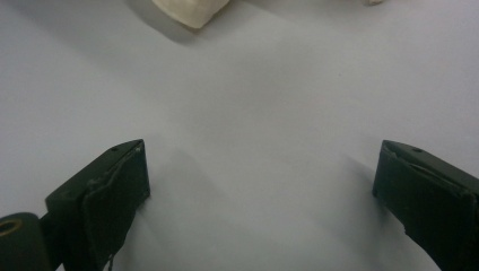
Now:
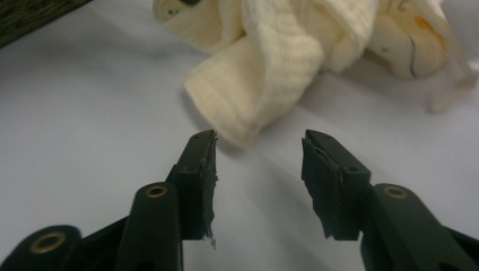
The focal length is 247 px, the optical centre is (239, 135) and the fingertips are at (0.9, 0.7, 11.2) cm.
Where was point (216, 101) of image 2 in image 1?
out of view
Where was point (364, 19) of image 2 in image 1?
out of view
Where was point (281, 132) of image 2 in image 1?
[233, 23]
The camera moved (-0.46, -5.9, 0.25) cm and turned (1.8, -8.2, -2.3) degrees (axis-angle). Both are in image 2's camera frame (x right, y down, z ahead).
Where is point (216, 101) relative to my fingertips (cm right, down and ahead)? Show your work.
In image 1: out of view, so can't triangulate
Estimated depth ≈ 11.9 cm
Right of the camera = (x - centre x) · depth / focal length = (216 - 239) · 11.9 / 247 = -1.1 cm
Down from the camera = (y - centre y) · depth / focal length = (101 - 135) · 11.9 / 247 = -1.6 cm
Offset = (right, down, depth) - fingertips = (-1.1, -1.6, 11.9) - (0.9, 0.7, 11.2) = (-2.0, -2.3, 0.7) cm
If I closed now, would that point be between the fingertips? no
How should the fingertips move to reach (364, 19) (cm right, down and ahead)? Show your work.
In image 1: out of view, so can't triangulate
Estimated depth ≈ 11.6 cm
Right of the camera = (x - centre x) · depth / focal length = (364 - 239) · 11.6 / 247 = 5.9 cm
Down from the camera = (y - centre y) · depth / focal length = (19 - 135) · 11.6 / 247 = -5.4 cm
Offset = (right, down, depth) - fingertips = (5.9, -5.4, 11.6) - (0.9, 0.7, 11.2) = (5.0, -6.1, 0.4) cm
If I closed now, would that point be between the fingertips? no
